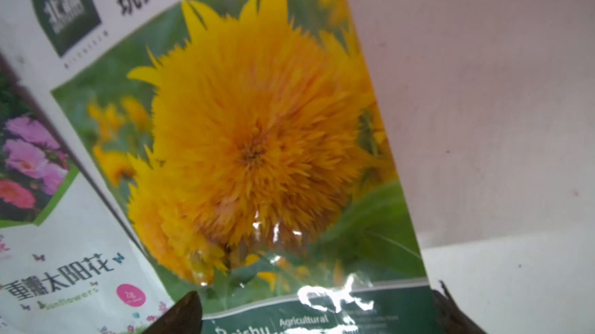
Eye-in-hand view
I'm trying to aim at the sunflower packet seen at (202, 76) — tell me the sideways and up/down shift. In cm, please. -> 4.3 to the left, 8.0 up
How far should you strafe to line up with the seed packet seen at (81, 296), in cm? -> 13.6 to the left
how much further does the gripper need to advance to be level with the seed packet seen at (81, 296)
In cm, please. Digits only. -> 2.5
